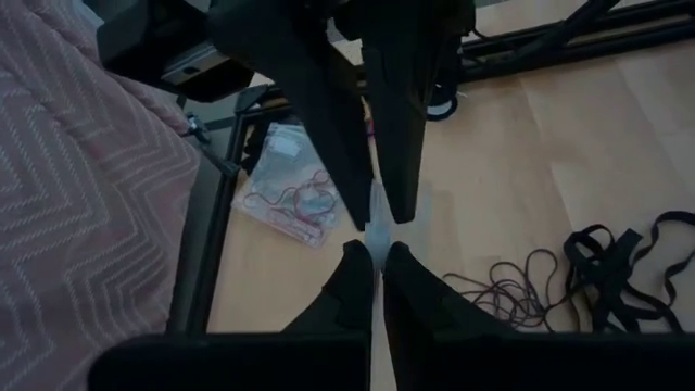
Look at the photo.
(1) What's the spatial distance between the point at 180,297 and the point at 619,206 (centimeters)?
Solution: around 131.7cm
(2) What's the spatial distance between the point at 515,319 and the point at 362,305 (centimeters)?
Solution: around 37.2cm
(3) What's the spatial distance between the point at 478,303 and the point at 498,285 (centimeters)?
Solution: around 3.2cm
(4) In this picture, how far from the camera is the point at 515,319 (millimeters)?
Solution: around 376mm
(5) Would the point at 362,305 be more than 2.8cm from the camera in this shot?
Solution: yep
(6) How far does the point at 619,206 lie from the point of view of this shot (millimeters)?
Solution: around 406mm
